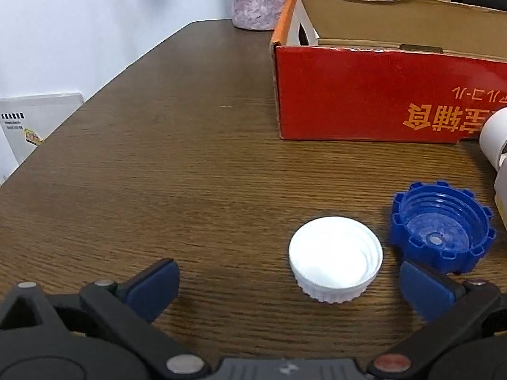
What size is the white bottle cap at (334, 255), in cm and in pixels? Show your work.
Physical size ≈ 4.2 cm
Endpoints: (303, 292), (362, 223)
Apparent size = √((362 - 303)² + (292 - 223)²) = 91 px
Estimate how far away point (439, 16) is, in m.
0.388
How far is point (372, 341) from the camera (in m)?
0.134
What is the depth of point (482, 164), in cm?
22.6
